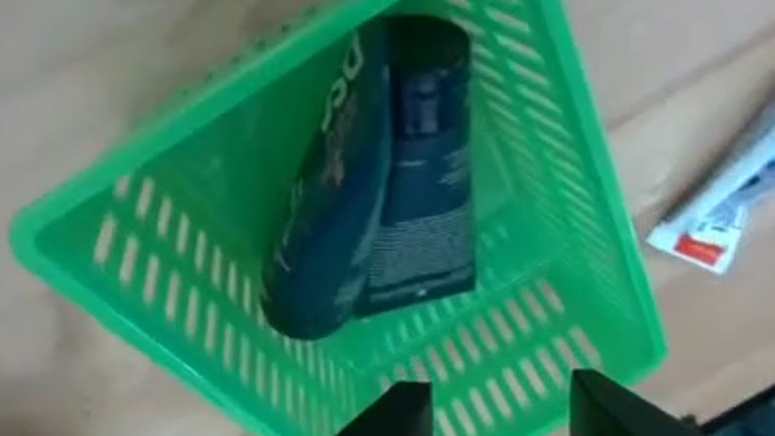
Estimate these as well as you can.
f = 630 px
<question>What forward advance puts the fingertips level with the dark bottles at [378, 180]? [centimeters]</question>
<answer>6.1 cm</answer>
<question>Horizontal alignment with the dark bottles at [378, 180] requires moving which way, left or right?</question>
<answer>left</answer>
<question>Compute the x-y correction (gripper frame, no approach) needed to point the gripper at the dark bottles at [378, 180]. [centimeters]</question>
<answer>2.6 cm left, then 2.6 cm up</answer>
